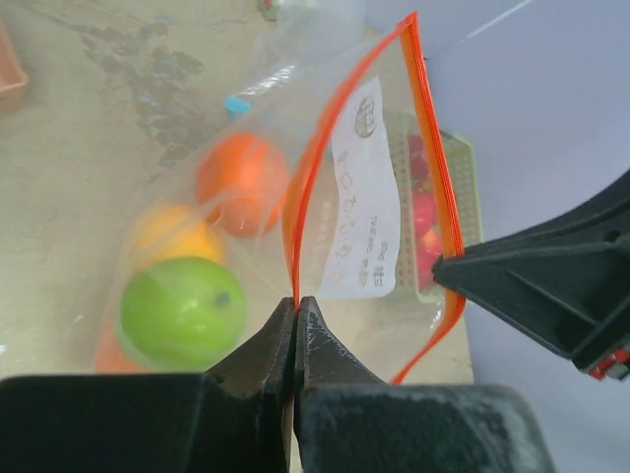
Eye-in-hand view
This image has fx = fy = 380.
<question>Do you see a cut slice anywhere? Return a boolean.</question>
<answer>False</answer>
